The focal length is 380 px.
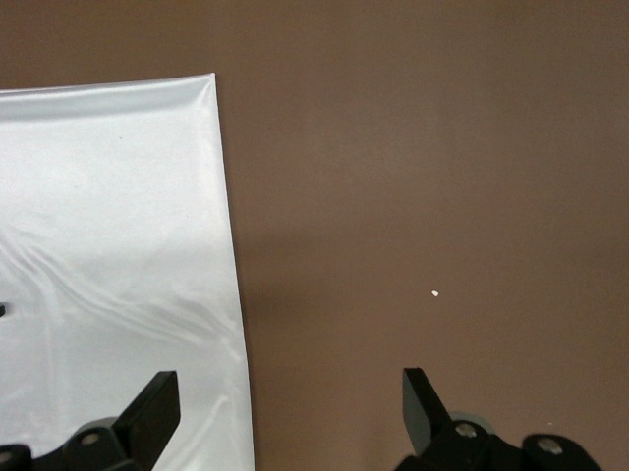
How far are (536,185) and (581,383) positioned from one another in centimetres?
32.7

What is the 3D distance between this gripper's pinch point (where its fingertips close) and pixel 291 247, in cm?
41.8

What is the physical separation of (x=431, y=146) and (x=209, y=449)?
591 mm

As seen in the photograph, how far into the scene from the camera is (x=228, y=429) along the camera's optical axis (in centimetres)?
60.5

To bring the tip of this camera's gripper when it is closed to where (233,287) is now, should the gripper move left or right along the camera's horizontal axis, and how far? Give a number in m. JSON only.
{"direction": "left", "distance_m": 0.117}

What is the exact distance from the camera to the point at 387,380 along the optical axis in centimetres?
60.1

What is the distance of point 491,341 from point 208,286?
451mm

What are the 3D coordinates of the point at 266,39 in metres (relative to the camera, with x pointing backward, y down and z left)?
(-0.547, -0.286, 0.072)

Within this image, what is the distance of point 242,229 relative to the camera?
0.575m

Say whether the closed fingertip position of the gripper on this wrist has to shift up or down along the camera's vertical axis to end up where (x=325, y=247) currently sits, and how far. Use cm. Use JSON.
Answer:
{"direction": "up", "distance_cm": 4.3}

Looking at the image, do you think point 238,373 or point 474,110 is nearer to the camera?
point 474,110

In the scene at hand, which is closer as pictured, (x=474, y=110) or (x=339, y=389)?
(x=474, y=110)

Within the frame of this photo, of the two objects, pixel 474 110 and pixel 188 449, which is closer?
pixel 474 110

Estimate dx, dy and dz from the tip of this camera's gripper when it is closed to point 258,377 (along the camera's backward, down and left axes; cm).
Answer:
(-43.6, 16.2, 8.1)

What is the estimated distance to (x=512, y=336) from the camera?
595 millimetres

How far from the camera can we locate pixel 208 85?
1.809ft

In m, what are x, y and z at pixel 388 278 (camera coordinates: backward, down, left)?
(-0.584, 0.063, -0.110)

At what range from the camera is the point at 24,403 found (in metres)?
0.600

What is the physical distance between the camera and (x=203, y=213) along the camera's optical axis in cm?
57.1

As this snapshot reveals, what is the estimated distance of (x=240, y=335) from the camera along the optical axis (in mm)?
590

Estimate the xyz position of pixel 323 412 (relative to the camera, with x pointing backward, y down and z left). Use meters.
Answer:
(-0.606, 0.282, -0.011)

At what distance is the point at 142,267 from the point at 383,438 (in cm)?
46.9

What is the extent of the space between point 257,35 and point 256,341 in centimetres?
45.8

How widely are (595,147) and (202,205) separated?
595 mm

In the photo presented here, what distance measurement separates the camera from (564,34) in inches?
21.57
